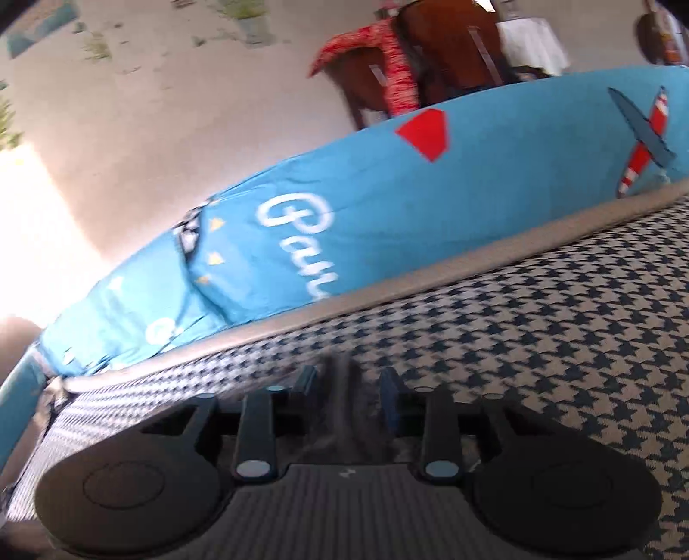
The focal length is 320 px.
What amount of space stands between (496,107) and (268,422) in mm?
357

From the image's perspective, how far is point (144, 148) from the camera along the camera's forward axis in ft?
2.757

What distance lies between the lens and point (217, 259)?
38.8cm

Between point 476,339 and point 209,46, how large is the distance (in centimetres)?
136.8

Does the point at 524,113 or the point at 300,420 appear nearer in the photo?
the point at 300,420

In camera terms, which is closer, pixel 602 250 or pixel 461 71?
pixel 602 250

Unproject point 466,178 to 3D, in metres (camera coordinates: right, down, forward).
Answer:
(0.125, -0.125, 0.304)

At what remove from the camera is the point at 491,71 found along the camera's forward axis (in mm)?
693

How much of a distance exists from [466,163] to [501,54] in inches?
29.19

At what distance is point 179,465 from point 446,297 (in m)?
0.282

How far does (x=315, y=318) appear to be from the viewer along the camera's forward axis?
356 millimetres

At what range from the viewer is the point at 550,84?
249 mm

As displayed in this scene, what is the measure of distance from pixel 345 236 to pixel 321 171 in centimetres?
7.8

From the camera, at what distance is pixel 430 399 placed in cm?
8.8

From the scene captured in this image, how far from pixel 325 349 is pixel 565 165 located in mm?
332

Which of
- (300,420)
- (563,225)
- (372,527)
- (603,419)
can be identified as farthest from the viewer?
(563,225)

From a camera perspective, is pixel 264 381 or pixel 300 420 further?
pixel 264 381

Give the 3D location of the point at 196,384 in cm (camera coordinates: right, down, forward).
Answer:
(-19.0, 10.9, 36.5)

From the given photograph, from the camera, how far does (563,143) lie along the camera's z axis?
265 millimetres

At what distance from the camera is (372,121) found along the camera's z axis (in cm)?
122.7

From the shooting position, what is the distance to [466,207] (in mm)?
313

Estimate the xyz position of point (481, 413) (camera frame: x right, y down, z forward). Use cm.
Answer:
(3.8, 3.2, 8.0)

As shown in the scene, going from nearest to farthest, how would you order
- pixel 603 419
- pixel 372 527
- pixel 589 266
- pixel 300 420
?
pixel 372 527 → pixel 300 420 → pixel 603 419 → pixel 589 266
